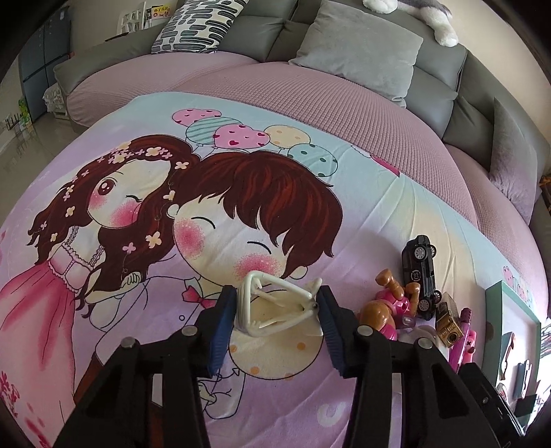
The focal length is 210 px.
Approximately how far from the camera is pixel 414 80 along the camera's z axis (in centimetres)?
49.0

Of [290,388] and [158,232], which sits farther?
[158,232]

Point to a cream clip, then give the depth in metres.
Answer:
[276,307], 0.132 metres

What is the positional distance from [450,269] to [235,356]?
23.8 centimetres

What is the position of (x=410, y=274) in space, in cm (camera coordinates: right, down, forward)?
(11.3, 3.1, 14.8)

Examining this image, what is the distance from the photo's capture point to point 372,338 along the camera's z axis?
6.9 centimetres

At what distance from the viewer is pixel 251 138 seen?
22.1 centimetres

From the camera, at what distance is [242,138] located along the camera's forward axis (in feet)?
0.714

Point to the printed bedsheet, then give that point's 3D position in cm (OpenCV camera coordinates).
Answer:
(145, 103), at (-21.6, -22.2, 25.1)

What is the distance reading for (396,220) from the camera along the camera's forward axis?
19.7cm

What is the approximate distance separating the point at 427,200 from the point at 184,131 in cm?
32.8

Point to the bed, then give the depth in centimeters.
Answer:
[379,214], 19.6 centimeters

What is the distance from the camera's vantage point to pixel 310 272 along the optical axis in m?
0.151

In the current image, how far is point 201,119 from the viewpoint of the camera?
23.1 centimetres

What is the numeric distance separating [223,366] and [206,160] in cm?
17.5

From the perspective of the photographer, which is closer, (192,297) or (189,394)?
(189,394)

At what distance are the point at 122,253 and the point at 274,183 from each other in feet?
0.470

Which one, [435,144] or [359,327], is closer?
[359,327]

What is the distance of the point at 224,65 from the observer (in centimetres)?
48.5

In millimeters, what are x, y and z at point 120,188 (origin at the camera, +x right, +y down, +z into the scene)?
(-142, -45, 154)
